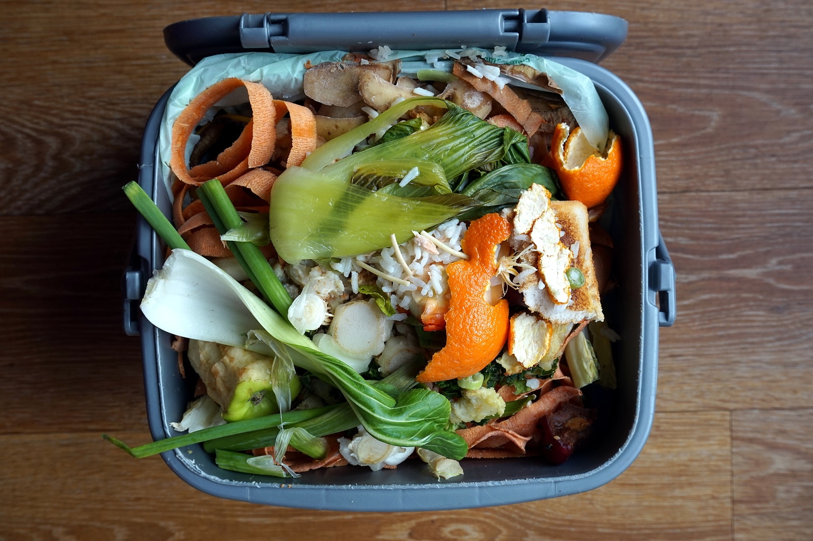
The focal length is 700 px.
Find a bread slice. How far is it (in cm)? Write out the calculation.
Position in the image: (580, 261)
Edge pixels: (563, 322), (568, 200)
Apparent span = √((568 - 563)² + (322 - 200)²) = 122 px
Physical span ≈ 5.8 cm
Depth = focal length · physical span / apparent span = 700 · 5.8 / 122 = 33.3 cm
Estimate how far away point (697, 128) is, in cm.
42.6
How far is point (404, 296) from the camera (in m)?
0.329
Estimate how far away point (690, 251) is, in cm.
42.8
